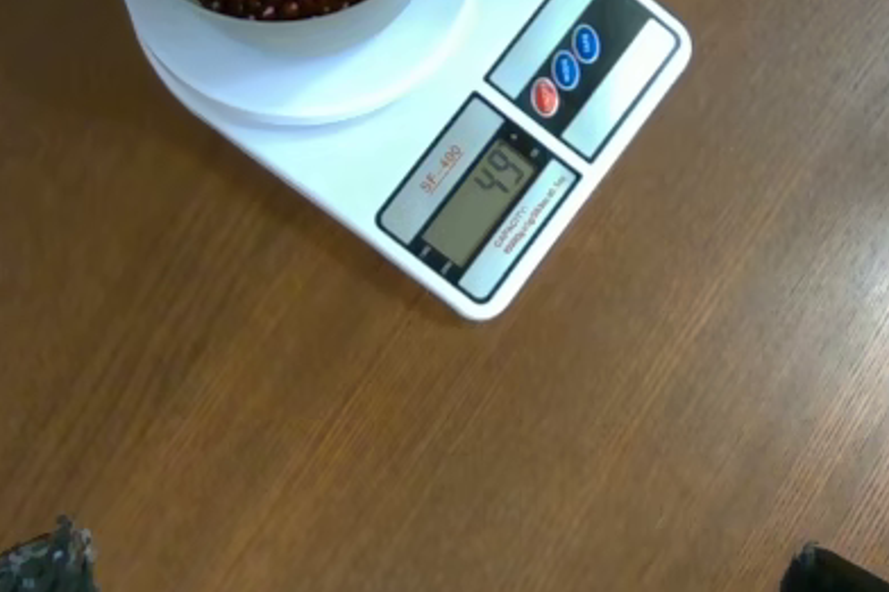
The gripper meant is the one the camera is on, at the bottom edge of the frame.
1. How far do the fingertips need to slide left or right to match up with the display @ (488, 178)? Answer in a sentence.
Taken left-right from the claw, the display @ (488, 178) is located 1.7cm to the right.
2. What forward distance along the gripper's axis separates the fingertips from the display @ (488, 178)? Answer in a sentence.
Projected onto the approach axis, the distance from the fingertips to the display @ (488, 178) comes to 22.0cm.
